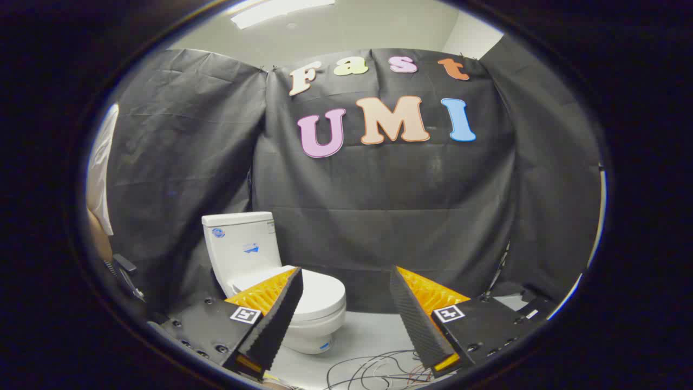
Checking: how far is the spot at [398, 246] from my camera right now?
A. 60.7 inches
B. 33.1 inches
B
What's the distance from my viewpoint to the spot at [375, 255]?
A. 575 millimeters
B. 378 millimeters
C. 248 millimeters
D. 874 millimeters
D
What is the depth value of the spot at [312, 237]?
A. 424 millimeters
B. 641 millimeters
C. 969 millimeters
C
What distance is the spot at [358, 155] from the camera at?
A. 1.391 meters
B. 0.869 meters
B
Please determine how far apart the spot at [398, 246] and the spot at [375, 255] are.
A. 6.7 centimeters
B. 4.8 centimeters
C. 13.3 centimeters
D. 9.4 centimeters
C
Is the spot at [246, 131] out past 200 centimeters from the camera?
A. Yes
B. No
B
